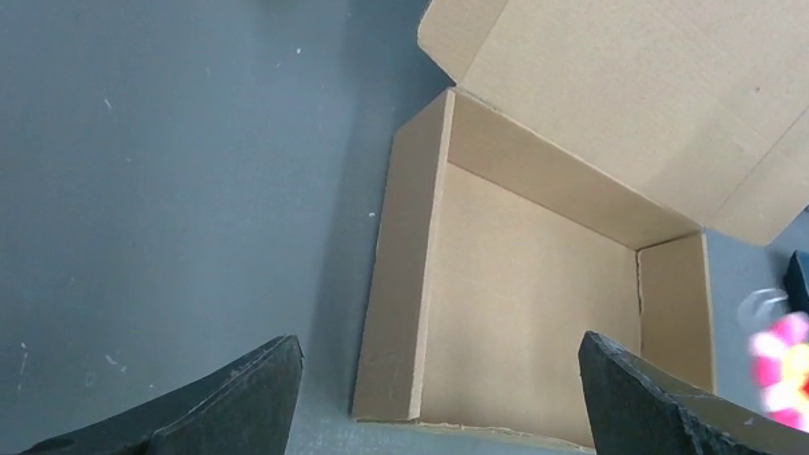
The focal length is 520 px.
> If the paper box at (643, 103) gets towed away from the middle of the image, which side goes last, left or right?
left
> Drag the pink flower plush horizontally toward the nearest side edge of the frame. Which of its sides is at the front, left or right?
right
